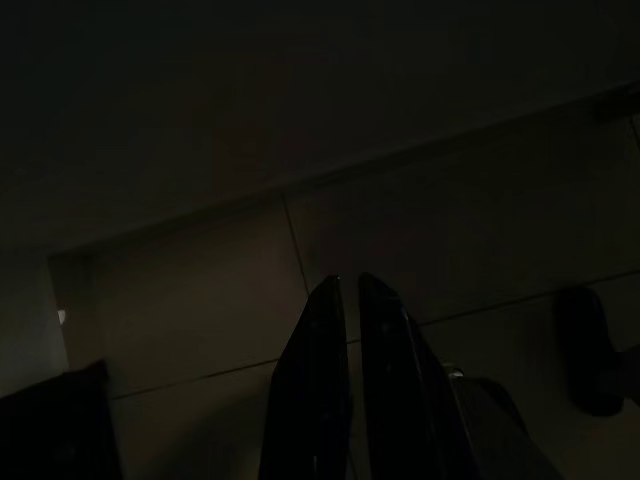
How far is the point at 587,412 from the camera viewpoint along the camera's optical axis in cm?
60.6

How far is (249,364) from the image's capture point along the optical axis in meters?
0.683

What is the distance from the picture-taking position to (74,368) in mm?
653

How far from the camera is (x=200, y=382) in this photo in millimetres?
701

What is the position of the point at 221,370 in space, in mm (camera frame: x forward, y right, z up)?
(694, -173, -225)

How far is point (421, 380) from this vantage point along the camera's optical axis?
0.068 meters

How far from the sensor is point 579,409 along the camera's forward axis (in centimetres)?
60.7

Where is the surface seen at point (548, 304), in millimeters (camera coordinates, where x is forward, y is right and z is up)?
(615, 353, -99)

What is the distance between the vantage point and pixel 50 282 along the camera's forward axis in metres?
0.645

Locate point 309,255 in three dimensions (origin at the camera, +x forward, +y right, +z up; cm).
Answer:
(66.5, -1.9, -2.4)

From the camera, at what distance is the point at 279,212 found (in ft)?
2.225

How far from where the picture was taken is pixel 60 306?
658mm

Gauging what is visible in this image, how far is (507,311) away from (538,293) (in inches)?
2.25
